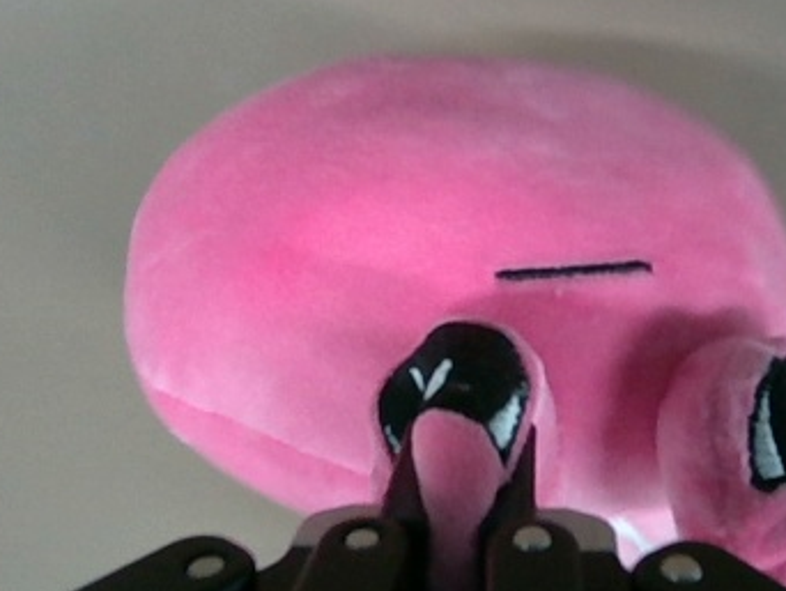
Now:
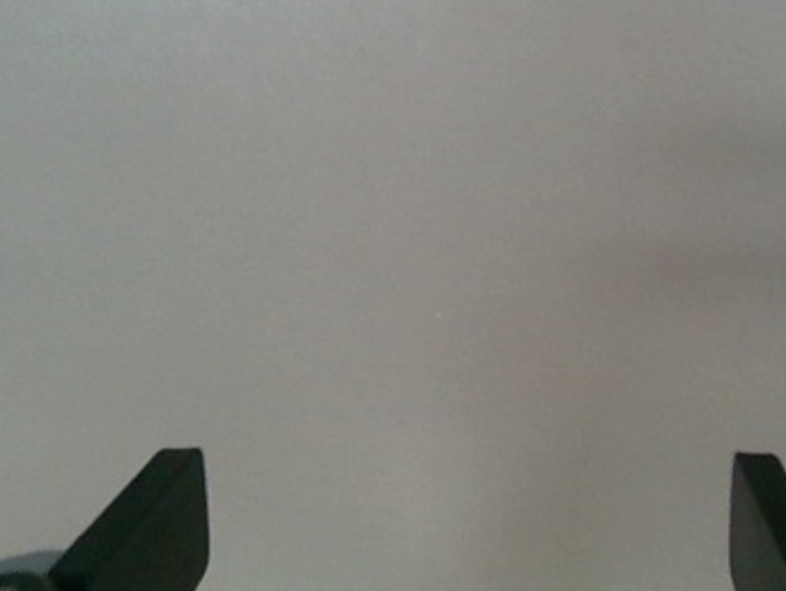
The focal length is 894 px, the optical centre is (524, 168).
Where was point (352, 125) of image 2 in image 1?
[105, 186]
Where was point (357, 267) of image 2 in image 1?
[106, 381]
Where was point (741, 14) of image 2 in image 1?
[714, 100]
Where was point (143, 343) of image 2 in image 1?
out of view
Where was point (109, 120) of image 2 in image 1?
out of view
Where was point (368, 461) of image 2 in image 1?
out of view
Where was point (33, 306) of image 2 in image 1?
out of view
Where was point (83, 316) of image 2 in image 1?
out of view
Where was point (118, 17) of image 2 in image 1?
out of view
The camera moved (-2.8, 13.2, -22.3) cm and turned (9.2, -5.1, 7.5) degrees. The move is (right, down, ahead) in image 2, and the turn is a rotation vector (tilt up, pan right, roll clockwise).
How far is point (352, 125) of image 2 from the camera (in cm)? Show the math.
Match in image 1: (105, 186)
Lens distortion: small
Without the rotation = (105, 186) rotated by (-9.2, 5.1, -7.5) degrees = (206, 377)
Shift in y = 377 - 125 = 252 px
Pixels from centre = 377 - 168 = 209 px
Depth = (focal length × move down - pixels from centre × move ahead) / shift = (894 × 13.2 - 209 × (-22.3)) / 252 = (11800.8 - (-4660.7)) / 252 = 16461.5 / 252 = 65.3 cm
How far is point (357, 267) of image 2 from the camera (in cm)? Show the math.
Match in image 1: (106, 381)
Lens distortion: small
Without the rotation = (106, 381) rotated by (-9.2, 5.1, -7.5) degrees = (220, 579)
Shift in y = 579 - 267 = 312 px
Pixels from centre = 579 - 168 = 411 px
Depth = (focal length × move down - pixels from centre × move ahead) / shift = (894 × 13.2 - 411 × (-22.3)) / 312 = (11800.8 - (-9165.3)) / 312 = 20966.1 / 312 = 67.2 cm
